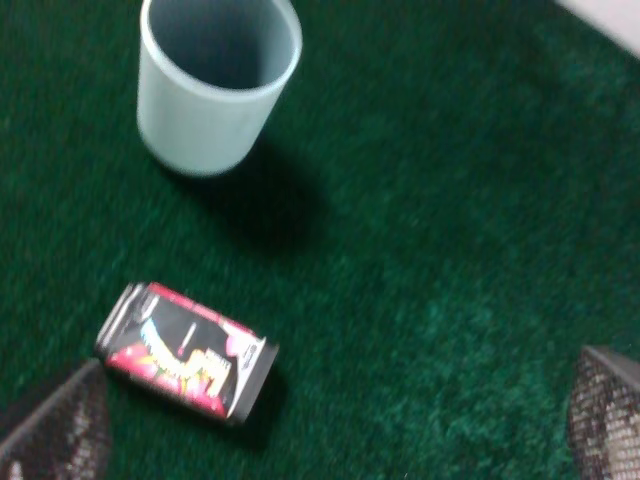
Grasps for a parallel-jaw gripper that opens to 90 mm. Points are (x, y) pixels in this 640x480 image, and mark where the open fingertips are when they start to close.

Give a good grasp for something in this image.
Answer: [[149, 420], [210, 303]]

